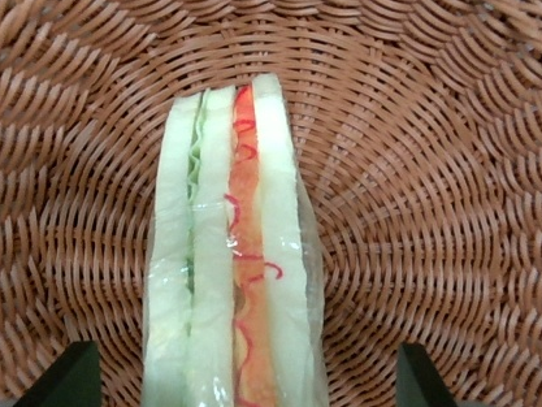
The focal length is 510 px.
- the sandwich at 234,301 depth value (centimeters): 15
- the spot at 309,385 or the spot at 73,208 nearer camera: spot at 309,385
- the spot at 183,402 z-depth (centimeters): 14
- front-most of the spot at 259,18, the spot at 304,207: spot at 304,207
